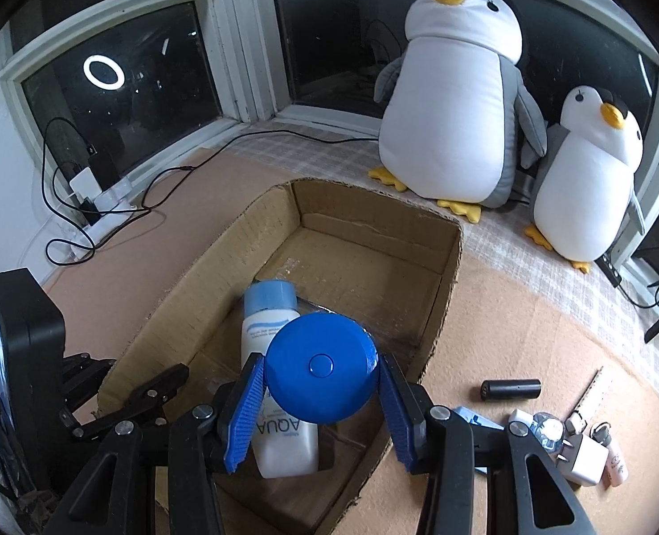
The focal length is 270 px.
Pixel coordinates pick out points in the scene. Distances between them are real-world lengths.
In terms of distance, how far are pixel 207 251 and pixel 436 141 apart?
0.796 ft

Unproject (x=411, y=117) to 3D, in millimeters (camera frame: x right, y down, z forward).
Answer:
(90, -165, 261)

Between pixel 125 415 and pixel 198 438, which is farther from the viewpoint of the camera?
pixel 125 415

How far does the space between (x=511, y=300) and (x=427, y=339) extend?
0.410 feet

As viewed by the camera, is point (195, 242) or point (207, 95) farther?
point (207, 95)

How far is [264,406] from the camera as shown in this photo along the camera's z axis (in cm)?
14.9

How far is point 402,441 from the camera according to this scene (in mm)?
66

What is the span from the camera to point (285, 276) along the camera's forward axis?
0.245 m

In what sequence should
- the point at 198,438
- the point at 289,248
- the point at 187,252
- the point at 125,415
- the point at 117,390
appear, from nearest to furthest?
the point at 198,438 < the point at 125,415 < the point at 117,390 < the point at 289,248 < the point at 187,252

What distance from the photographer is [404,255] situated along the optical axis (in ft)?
0.804

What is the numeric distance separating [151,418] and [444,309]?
192 millimetres

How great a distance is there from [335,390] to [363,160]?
359 mm

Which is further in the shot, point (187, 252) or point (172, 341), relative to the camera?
point (187, 252)

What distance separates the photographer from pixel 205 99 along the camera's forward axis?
0.471m

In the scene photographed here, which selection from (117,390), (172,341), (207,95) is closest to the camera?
(117,390)

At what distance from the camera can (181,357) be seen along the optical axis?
0.191 metres

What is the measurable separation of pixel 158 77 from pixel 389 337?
58.9 centimetres

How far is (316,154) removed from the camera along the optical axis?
40.8 centimetres

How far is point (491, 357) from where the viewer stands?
189mm

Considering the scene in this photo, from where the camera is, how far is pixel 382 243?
0.827ft

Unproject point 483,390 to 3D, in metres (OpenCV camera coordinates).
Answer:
(0.116, 0.089, 0.167)

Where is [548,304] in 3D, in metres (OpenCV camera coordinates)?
(0.222, 0.032, 0.212)

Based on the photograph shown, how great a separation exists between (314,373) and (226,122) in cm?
59.6
